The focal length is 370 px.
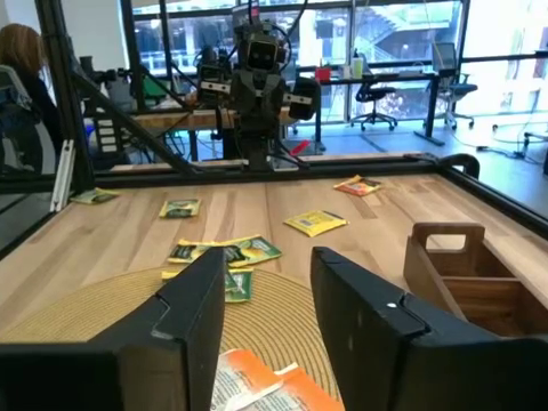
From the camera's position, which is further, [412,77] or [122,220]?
[412,77]

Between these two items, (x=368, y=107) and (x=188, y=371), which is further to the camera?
(x=368, y=107)

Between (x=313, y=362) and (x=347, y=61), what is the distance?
4.41 metres

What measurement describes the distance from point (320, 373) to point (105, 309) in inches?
8.90

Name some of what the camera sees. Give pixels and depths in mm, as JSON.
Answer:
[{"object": "mat", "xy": [72, 303], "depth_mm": 384}]

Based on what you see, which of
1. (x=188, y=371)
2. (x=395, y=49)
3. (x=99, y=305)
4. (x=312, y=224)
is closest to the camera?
(x=188, y=371)

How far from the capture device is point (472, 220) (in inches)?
22.43

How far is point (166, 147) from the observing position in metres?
0.73

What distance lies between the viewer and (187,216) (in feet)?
1.98

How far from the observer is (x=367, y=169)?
78.6 cm

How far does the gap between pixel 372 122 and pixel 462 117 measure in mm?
1027

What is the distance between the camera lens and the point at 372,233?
53.5cm

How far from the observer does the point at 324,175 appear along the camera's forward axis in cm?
77.8

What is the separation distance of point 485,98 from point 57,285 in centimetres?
502.9

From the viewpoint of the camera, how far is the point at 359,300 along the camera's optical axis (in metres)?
0.08

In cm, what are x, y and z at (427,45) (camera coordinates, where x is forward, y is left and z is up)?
(429.9, -170.0, 178.8)

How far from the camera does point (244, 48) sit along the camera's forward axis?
0.56 m

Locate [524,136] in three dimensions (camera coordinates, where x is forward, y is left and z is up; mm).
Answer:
(4190, -2650, 734)
